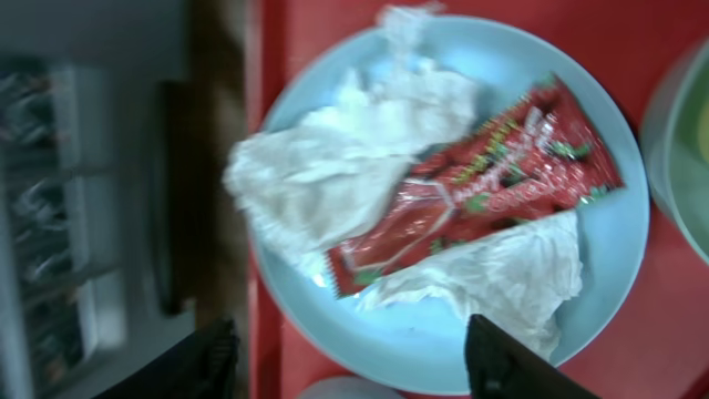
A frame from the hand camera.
- wrist-cam end effector alignment to the plate at column 397, row 344: 2.6 cm to the right; 9.1 cm down
- the white napkin at column 505, row 277 lateral side vs the fingertips: right
- gripper advance needed to reach the white napkin at column 505, row 277: 7.1 cm
